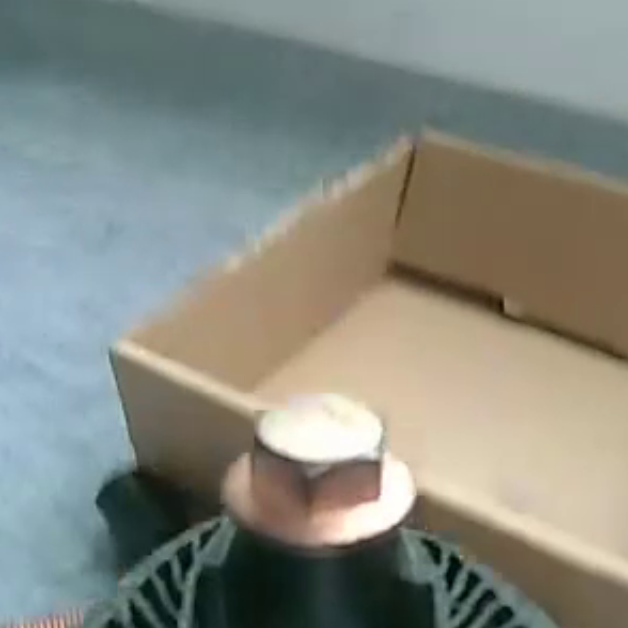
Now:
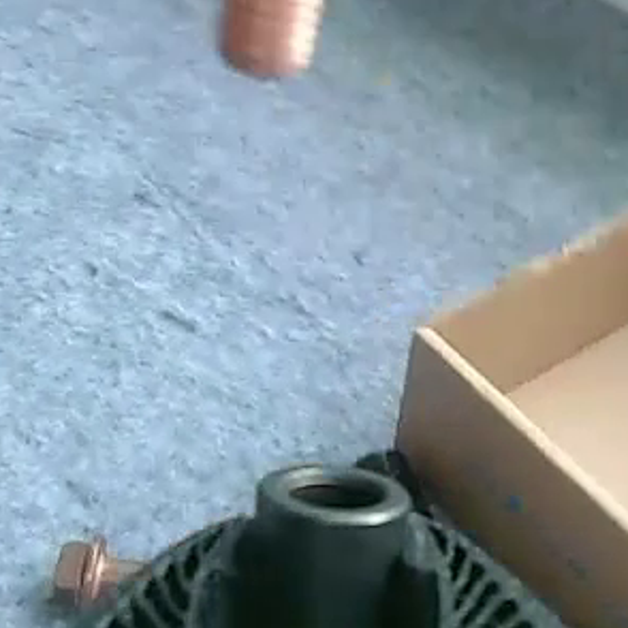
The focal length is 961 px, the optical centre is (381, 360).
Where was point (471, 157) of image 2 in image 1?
[188, 194]
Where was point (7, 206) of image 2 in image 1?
out of view
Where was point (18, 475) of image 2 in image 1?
out of view
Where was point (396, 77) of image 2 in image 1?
[103, 145]
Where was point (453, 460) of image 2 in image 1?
[194, 453]
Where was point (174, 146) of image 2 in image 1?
out of view
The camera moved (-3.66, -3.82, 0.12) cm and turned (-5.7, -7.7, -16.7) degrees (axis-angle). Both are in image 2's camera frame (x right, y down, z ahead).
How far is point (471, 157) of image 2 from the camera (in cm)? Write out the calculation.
Match in image 1: (188, 194)
Lens distortion: small
Without the rotation = (188, 194) rotated by (5.7, 7.7, 16.7) degrees = (385, 67)
Parallax in y = 67 − 157 = -90 px
Pixels from centre = 67 − 360 = -293 px
Depth = (focal length × move down − pixels from centre × move ahead) ÷ parallax = (961 × (-3.82) − (-293) × 0.12) ÷ (-90) = (-3671.02 − (-35.16)) ÷ (-90) = -3635.86 ÷ (-90) = 40.4 cm
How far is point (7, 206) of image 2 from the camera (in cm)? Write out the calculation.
Match in image 1: out of view, so can't triangulate
Depth by eye ≈ 35.3 cm
